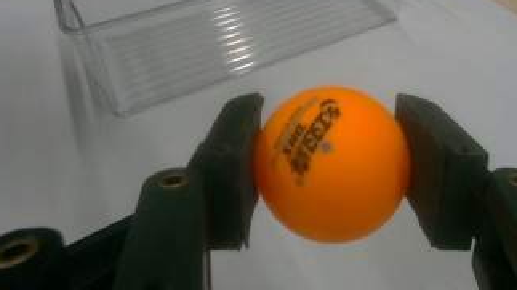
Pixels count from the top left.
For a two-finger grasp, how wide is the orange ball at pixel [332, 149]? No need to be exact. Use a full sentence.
The real-world width of the orange ball at pixel [332, 149] is close to 4cm.
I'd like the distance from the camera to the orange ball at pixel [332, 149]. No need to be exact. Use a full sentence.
The distance from the camera to the orange ball at pixel [332, 149] is 7cm.
